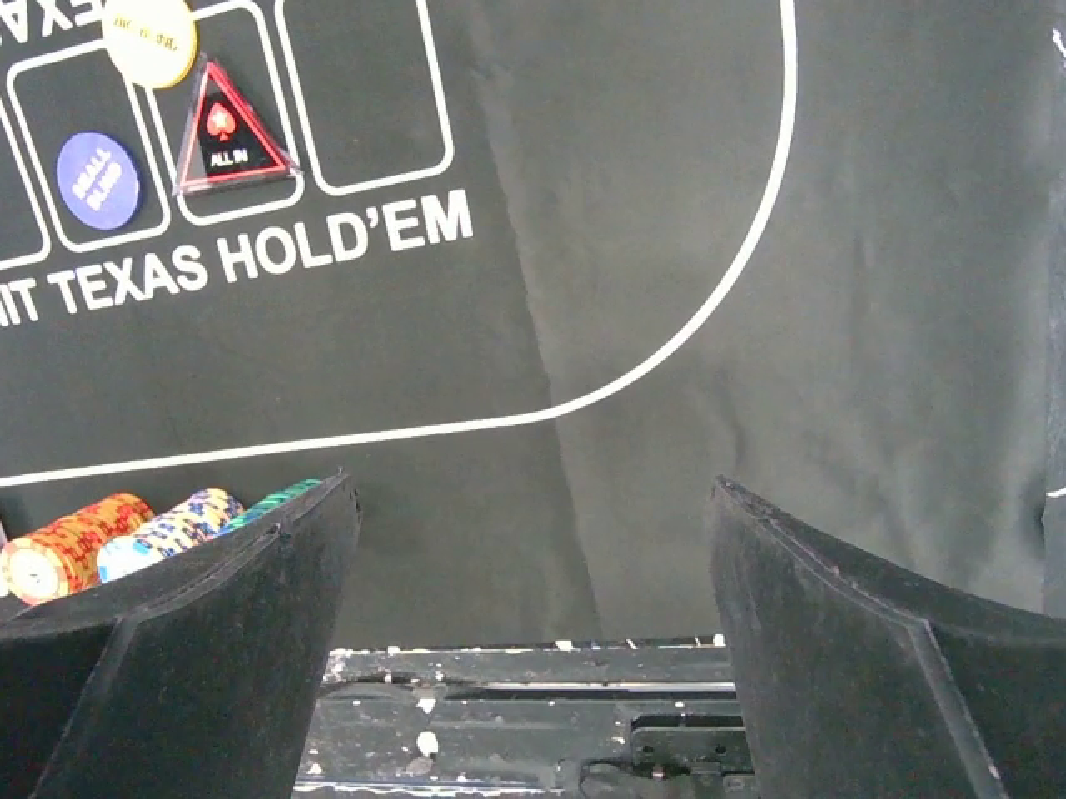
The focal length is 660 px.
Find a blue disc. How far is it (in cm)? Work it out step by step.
Location: (97, 175)
Endpoints: (98, 133), (98, 228)
Size in pixels = 228 − 133 = 95 px
Real size ≈ 4.8 cm
Depth = focal length × real size ÷ size in pixels = 660 × 4.8 ÷ 95 = 33.3 cm
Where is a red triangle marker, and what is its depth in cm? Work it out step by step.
Location: (230, 150)
Endpoints: (215, 62), (237, 183)
Size in pixels = √((237 − 215)² + (183 − 62)²) = 123 px
Real size ≈ 5.6 cm
Depth = focal length × real size ÷ size in pixels = 660 × 5.6 ÷ 123 = 30.0 cm
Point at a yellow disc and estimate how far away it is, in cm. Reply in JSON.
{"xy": [150, 34], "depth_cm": 31.3}
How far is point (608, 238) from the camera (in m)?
0.304
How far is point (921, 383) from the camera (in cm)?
29.6
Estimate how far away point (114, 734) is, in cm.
6.4
